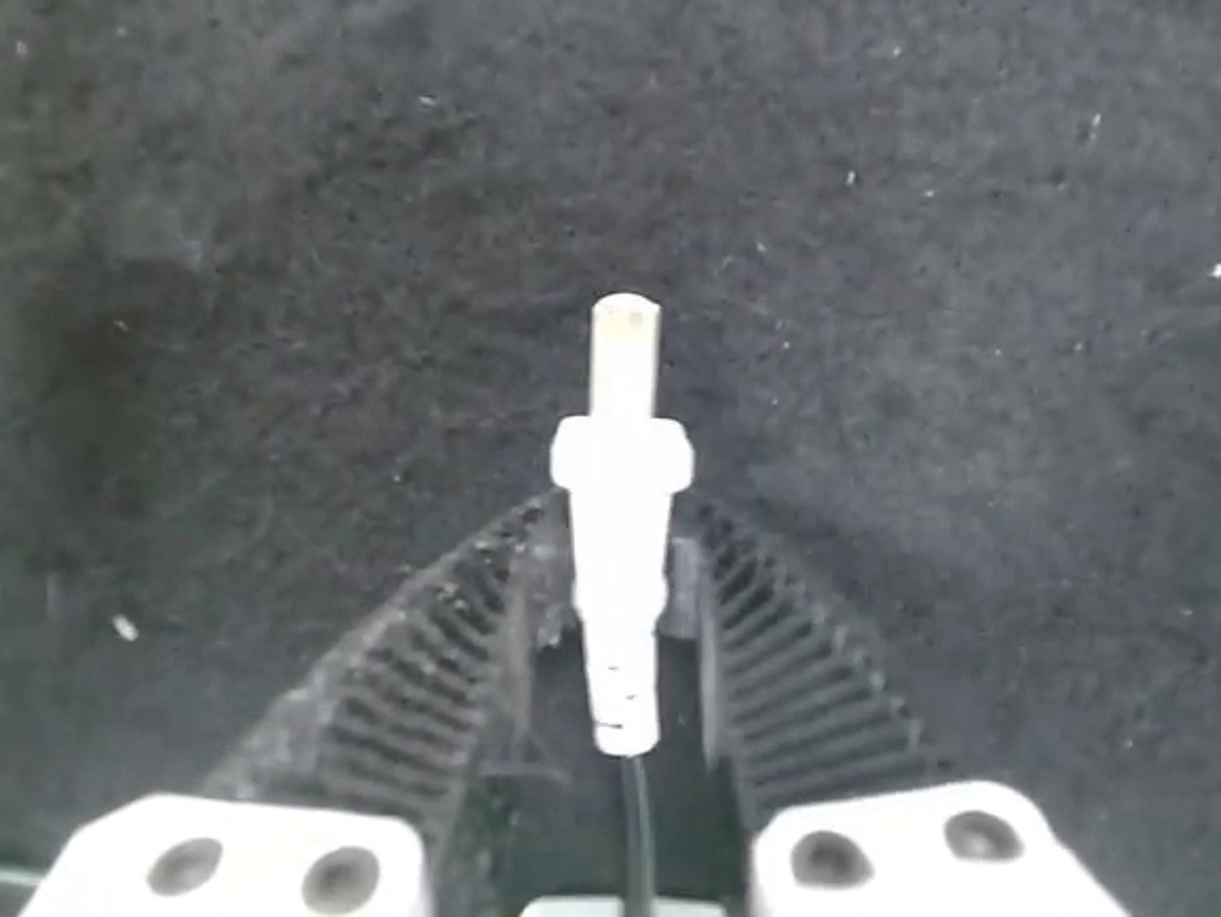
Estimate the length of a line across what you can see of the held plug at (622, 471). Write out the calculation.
Physical span ≈ 5.6 cm
Edges: (622, 294), (622, 757)
Span in the image = 757 − 294 = 463 px
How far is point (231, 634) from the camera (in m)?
0.124
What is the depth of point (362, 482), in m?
0.121
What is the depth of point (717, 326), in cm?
11.9
